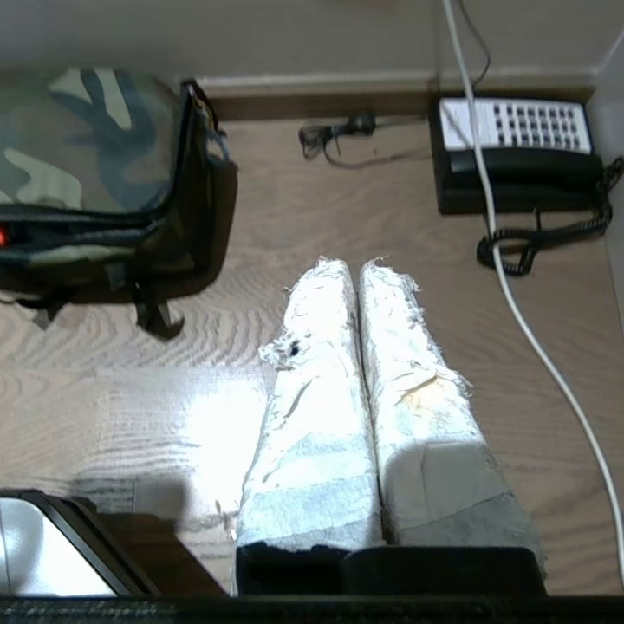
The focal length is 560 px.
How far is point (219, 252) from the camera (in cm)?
75.2
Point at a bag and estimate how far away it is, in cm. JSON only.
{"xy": [55, 185], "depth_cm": 59.4}
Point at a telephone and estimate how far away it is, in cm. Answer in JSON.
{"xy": [548, 172], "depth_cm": 69.8}
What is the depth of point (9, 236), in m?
0.623
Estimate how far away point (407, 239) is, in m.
0.749
